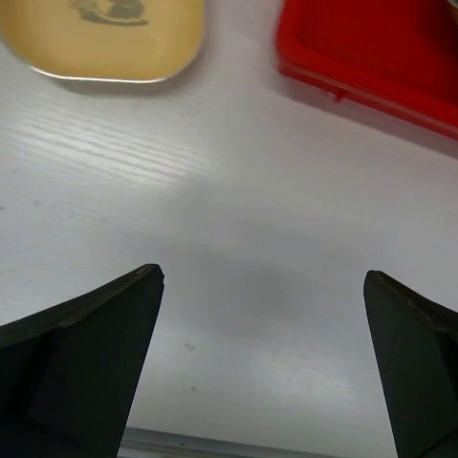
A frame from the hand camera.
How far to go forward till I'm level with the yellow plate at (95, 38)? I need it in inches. 8.5 in
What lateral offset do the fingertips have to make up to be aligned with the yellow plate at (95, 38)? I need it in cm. 13.6 cm left
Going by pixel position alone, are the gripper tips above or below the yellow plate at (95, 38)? below
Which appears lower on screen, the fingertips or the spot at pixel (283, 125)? the fingertips
